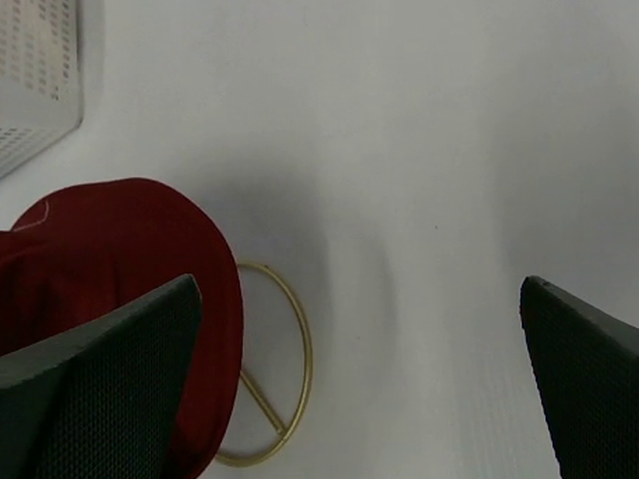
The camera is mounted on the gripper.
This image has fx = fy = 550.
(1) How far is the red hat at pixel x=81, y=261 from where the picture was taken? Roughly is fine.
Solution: 9 inches
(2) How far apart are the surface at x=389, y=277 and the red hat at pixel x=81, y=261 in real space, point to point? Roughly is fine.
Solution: 7 inches
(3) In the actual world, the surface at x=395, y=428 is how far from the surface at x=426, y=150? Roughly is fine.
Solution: 6 inches
